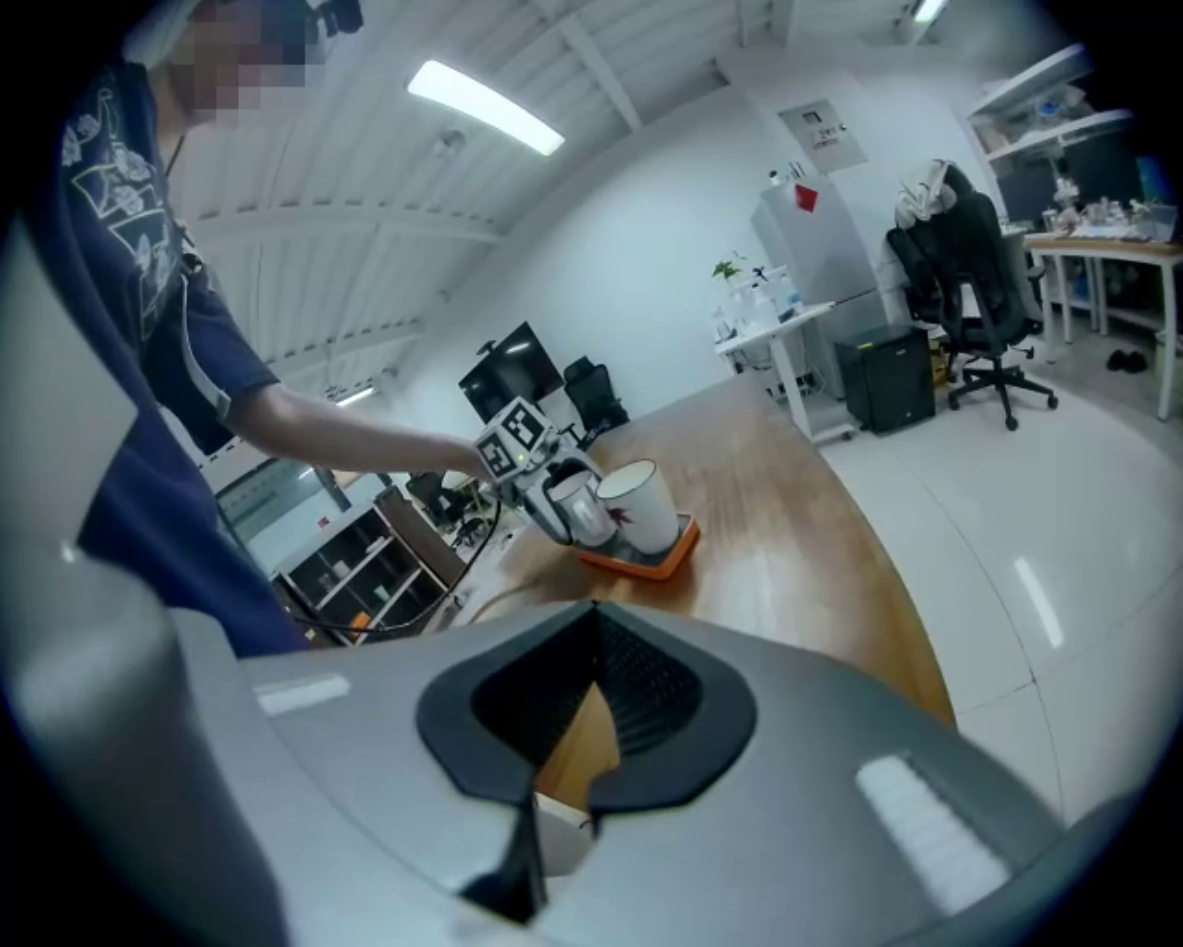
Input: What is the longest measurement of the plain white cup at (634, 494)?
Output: 0.101m
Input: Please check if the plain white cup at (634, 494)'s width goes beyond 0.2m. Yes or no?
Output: no
